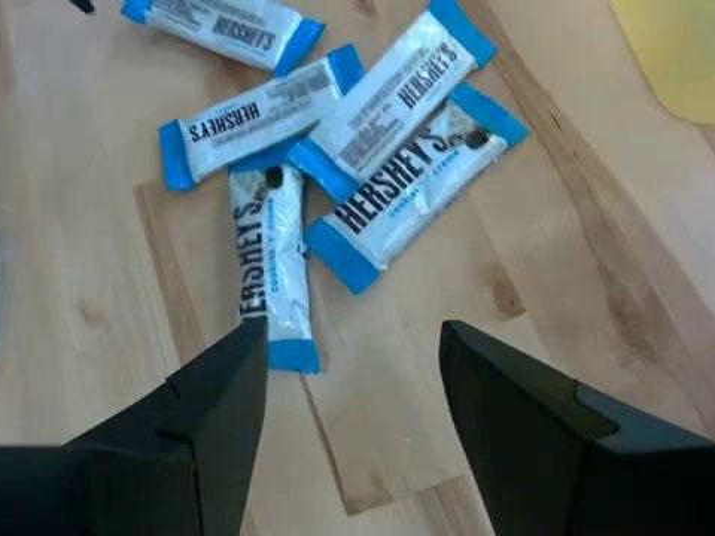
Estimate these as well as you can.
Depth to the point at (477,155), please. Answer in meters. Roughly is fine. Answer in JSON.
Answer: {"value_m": 0.19}
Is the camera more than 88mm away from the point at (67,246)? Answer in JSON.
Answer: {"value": true}
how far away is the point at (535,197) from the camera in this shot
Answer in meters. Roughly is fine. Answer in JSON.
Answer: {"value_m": 0.19}
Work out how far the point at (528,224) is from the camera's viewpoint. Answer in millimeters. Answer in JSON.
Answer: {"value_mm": 188}
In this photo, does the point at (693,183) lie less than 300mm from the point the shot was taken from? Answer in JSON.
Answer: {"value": true}
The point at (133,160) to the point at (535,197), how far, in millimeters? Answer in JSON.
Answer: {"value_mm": 171}
